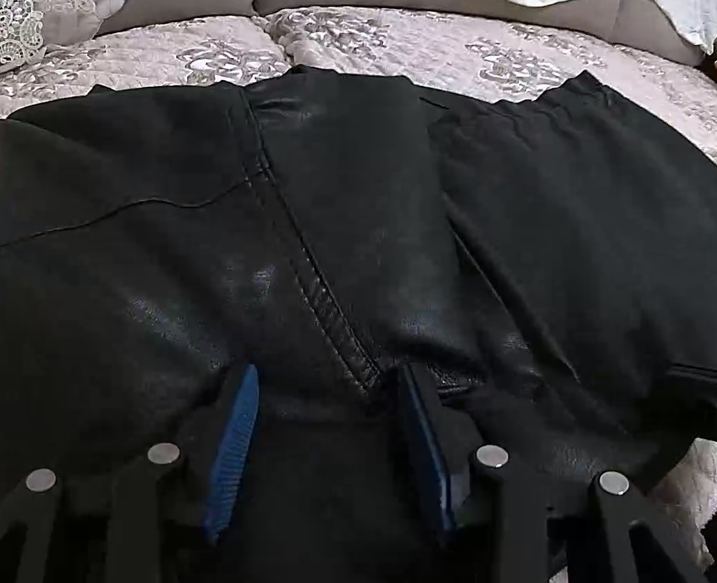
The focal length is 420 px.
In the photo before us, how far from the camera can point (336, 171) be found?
141mm

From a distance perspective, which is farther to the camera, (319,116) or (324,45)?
(324,45)

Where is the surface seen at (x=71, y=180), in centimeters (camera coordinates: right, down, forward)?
(-10.2, -3.8, 12.2)

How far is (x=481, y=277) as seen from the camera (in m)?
0.149

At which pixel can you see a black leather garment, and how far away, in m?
(344,233), 0.131 m

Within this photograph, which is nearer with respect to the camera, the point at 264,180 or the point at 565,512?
the point at 565,512

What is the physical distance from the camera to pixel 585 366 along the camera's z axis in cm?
13.4

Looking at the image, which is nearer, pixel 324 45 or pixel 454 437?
pixel 454 437

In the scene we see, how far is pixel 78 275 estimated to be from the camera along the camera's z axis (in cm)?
10.7

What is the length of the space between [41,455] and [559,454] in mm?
149

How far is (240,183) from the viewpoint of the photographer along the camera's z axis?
0.134 meters

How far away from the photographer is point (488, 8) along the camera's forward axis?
1.629 ft

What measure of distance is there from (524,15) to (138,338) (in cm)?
69.3

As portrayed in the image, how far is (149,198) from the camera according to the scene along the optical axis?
12.6 centimetres

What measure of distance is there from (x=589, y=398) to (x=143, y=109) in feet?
0.644

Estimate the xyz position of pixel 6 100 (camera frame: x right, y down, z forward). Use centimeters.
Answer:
(-31.3, -16.7, 25.0)

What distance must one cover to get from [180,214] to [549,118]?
235mm

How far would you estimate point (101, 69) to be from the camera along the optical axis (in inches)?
11.38
